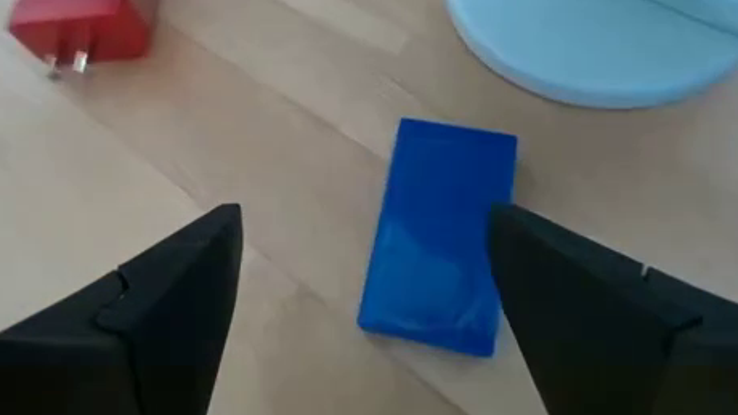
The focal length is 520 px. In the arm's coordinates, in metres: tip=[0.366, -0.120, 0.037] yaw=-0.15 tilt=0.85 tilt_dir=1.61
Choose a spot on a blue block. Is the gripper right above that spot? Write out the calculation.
Blue block: pixel (429, 303)
Where the gripper would land: (388, 265)
Gap right in the picture ≈ 0.010 m
Gap up in the picture ≈ -0.010 m
Picture right, in the arm's axes = (cos(yaw), sin(yaw)) = (cos(-0.15), sin(-0.15)) = (0.989, -0.149)
Picture up, in the arm's axes = (-sin(yaw), cos(yaw)) = (0.149, 0.989)
Move = gap right × picture right + gap up × picture up = 0.010 × (0.989, -0.149) + (-0.010) × (0.149, 0.989) = (0.008, -0.011) m
Goal = tip + move = (0.366, -0.120) + (0.008, -0.011) = (0.374, -0.131) m
Length of the move = √(0.008² + (-0.011)²) = 0.014 m
Lined up (within 0.02 m)? 0.014 < 0.02, so yes
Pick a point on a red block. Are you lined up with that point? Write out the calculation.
Red block: pixel (84, 13)
Where the gripper would land: (388, 265)
Gap right in the picture ≈ -0.103 m
Gap up in the picture ≈ 0.092 m
Picture right, in the arm's axes = (cos(yaw), sin(yaw)) = (cos(-0.15), sin(-0.15)) = (0.989, -0.149)
Picture up, in the arm's axes = (-sin(yaw), cos(yaw)) = (0.149, 0.989)
Move = gap right × picture right + gap up × picture up = -0.103 × (0.989, -0.149) + 0.092 × (0.149, 0.989) = (-0.088, 0.106) m
Goal = tip + move = (0.366, -0.120) + (-0.088, 0.106) = (0.278, -0.014) m
Length of the move = √((-0.088)² + 0.106²) = 0.138 m
Lined up (within 0.02 m)? 0.138 ≥ 0.02, so no
